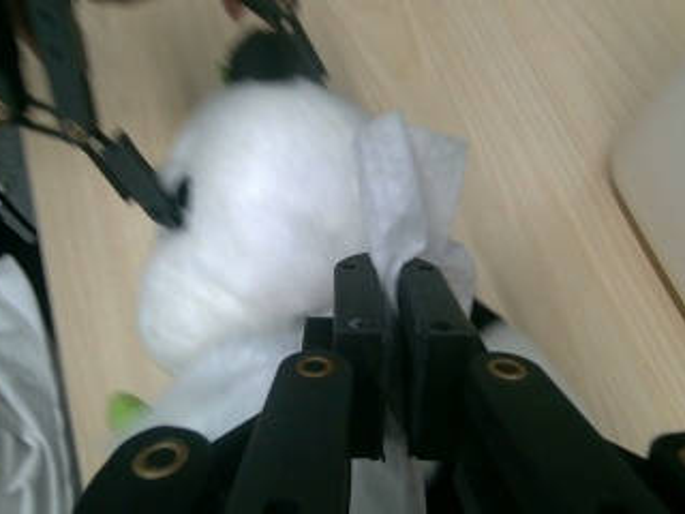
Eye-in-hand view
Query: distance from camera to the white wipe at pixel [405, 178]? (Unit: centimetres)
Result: 10.6
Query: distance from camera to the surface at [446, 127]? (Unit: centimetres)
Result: 28.3
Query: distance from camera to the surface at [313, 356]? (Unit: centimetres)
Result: 7.2
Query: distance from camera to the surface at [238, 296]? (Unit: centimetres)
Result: 13.9
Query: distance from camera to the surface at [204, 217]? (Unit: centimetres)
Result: 15.1
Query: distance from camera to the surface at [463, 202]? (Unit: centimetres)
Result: 26.7
